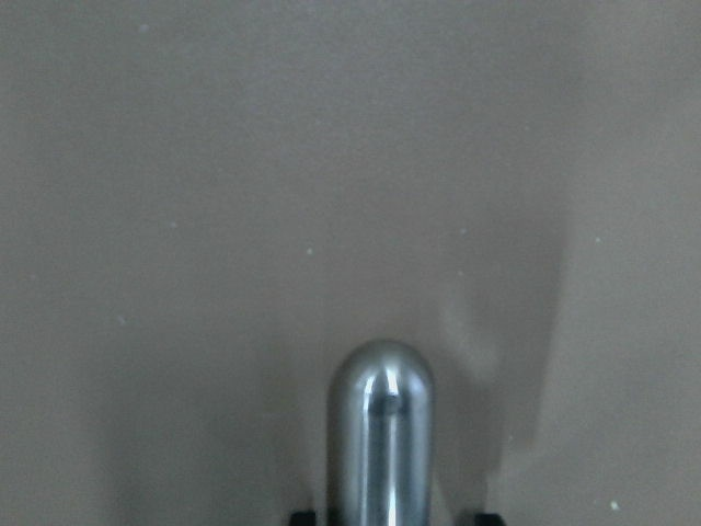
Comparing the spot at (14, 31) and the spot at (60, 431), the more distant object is the spot at (60, 431).
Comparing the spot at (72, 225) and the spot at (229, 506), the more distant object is the spot at (229, 506).
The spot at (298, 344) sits 135 mm from the camera.
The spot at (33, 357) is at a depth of 131 mm.
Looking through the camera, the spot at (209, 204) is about 124 mm away.
